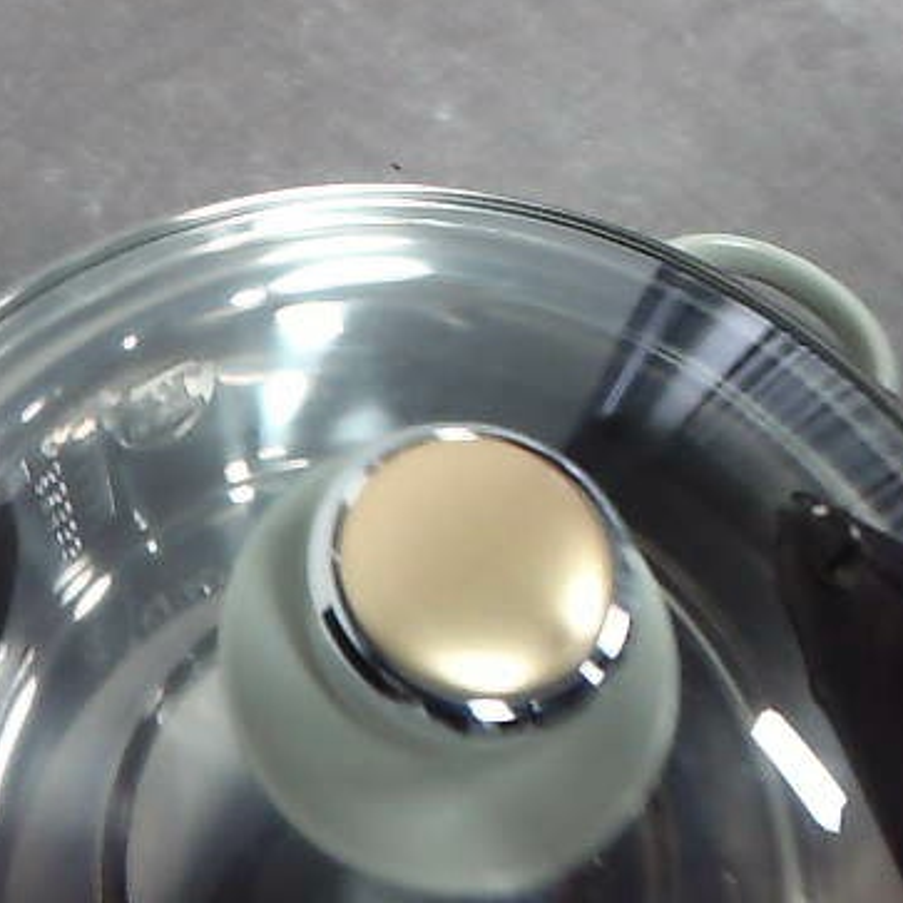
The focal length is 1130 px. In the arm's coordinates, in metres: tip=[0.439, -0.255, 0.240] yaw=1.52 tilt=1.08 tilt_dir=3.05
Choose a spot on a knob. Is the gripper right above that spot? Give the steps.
Knob: at (449, 655)
Where the gripper would land: (388, 640)
Gap right in the image ≈ 0.008 m
Gap up in the image ≈ -0.002 m
Image right, in the arm's axes = (cos(yaw), sin(yaw)) = (cos(1.52), sin(1.52)) = (0.051, 0.999)
Image up, in the arm's axes = (-sin(yaw), cos(yaw)) = (-0.999, 0.051)
Move = gap right × image right + gap up × image up = 0.008 × (0.051, 0.999) + (-0.002) × (-0.999, 0.051) = (0.002, 0.008) m
Goal = tip + move = (0.439, -0.255) + (0.002, 0.008) = (0.441, -0.247) m
Length of the move = √(0.002² + 0.008²) = 0.008 m
Lined up (within 0.02 m)? 0.008 < 0.02, so yes
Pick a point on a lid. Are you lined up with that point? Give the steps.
Lid: at (212, 384)
Where the gripper would land: (388, 640)
Gap right in the image ≈ -0.038 m
Gap up in the image ≈ 0.095 m
Image right, in the arm's axes = (cos(yaw), sin(yaw)) = (cos(1.52), sin(1.52)) = (0.051, 0.999)
Image up, in the arm's axes = (-sin(yaw), cos(yaw)) = (-0.999, 0.051)
Move = gap right × image right + gap up × image up = -0.038 × (0.051, 0.999) + 0.095 × (-0.999, 0.051) = (-0.097, -0.033) m
Goal = tip + move = (0.439, -0.255) + (-0.097, -0.033) = (0.342, -0.288) m
Length of the move = √((-0.097)² + (-0.033)²) = 0.102 m
Lined up (within 0.02 m)? 0.102 ≥ 0.02, so no
